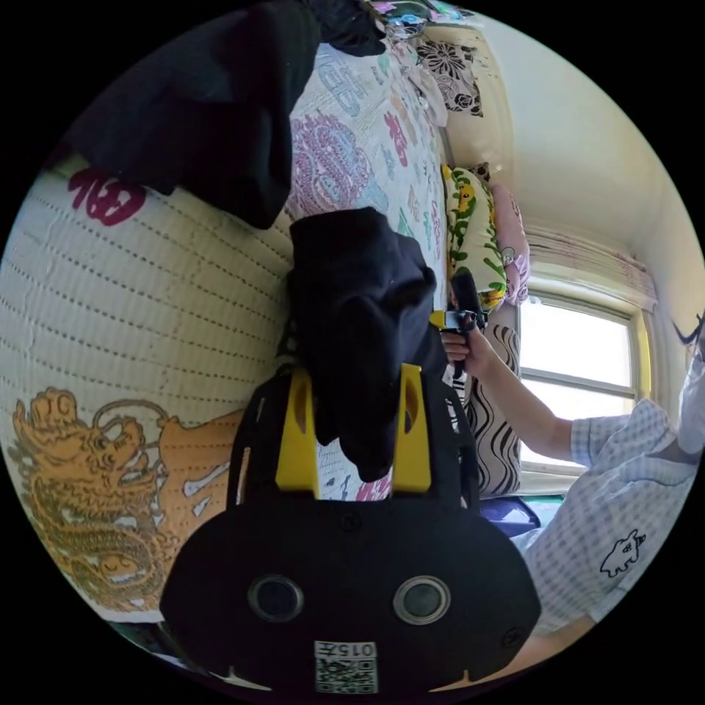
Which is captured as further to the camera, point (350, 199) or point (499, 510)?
point (499, 510)

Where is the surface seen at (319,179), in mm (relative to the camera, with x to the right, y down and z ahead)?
(-31, -160, 141)

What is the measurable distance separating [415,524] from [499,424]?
1167 mm

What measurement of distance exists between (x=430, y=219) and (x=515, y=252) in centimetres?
76.1

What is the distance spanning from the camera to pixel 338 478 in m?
0.24

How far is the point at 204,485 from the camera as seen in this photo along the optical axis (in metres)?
0.10

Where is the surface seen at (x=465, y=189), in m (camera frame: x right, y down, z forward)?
(0.627, -0.949, 0.819)

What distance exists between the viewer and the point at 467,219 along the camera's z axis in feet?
2.88

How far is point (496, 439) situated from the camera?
880 millimetres

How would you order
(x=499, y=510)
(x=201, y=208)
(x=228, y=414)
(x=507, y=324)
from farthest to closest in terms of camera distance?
(x=507, y=324)
(x=499, y=510)
(x=228, y=414)
(x=201, y=208)

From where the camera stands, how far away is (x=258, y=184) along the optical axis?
0.08m

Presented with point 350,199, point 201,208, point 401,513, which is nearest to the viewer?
point 401,513

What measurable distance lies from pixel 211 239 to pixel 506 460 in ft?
4.24

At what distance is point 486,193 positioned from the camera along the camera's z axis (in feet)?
2.88

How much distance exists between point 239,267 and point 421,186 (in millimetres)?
571

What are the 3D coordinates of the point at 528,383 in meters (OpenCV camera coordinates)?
(1.389, 0.198, 1.292)

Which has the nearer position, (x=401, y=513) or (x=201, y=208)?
(x=401, y=513)

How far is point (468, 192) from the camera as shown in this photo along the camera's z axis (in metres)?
0.82

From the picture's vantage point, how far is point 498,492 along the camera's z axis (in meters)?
0.79

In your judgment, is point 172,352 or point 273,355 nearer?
point 172,352

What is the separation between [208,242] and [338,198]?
140mm

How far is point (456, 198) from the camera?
82.8 centimetres

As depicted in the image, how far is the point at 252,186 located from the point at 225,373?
0.11 meters
